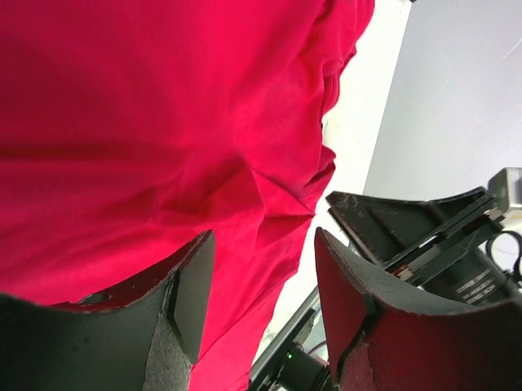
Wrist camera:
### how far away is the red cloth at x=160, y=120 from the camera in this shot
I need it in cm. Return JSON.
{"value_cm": 14.9}

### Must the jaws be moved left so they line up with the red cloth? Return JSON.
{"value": true}

